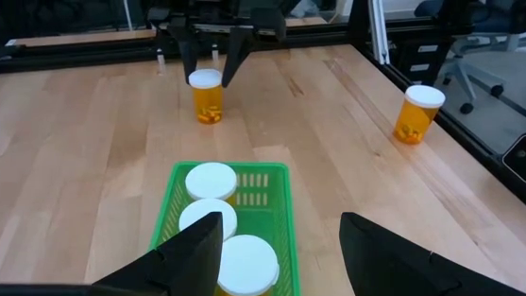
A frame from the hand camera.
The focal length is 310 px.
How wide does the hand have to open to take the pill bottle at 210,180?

Around 4.7 centimeters across.

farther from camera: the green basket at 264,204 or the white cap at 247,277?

The green basket, it's more distant.

